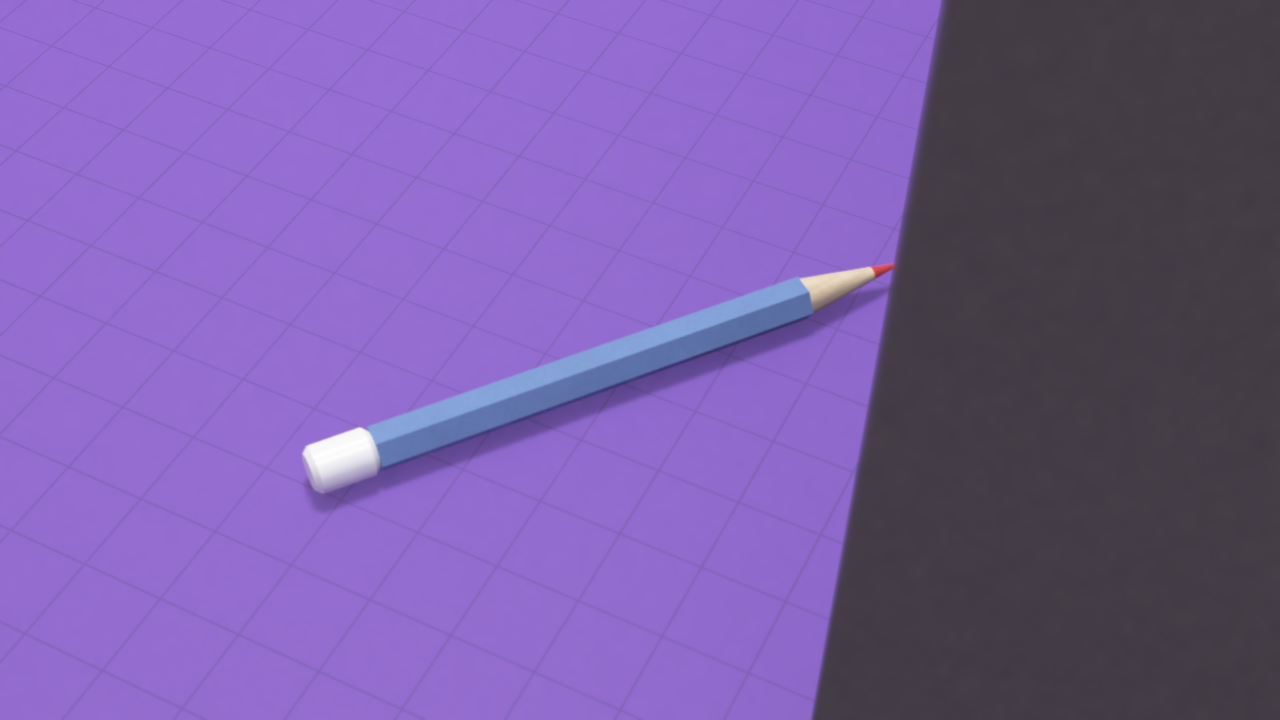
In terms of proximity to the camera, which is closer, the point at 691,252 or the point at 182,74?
the point at 691,252

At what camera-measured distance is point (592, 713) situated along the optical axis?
267 millimetres

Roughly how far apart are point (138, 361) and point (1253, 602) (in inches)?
8.17

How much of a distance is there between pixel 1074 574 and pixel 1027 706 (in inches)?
0.97

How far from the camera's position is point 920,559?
18.3cm

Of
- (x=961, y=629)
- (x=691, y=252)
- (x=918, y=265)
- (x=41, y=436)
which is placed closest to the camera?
(x=918, y=265)

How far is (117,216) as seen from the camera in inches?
13.26

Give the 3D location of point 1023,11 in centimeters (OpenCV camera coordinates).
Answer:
(2.9, -2.6, 13.2)

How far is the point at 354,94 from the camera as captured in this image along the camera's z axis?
36.2 cm

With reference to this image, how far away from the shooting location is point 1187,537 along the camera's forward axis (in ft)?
0.54

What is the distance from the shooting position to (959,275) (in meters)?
0.15

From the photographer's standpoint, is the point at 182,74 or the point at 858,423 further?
the point at 182,74

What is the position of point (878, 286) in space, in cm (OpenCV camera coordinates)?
(4.4, -1.4, 32.9)

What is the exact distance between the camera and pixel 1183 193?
0.14 meters

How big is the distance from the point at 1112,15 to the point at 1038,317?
0.104 feet

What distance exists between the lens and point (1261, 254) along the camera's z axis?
0.454 feet

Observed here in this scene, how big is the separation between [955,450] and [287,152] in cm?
21.2

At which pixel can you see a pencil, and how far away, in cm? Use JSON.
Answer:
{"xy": [573, 378], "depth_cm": 30.2}
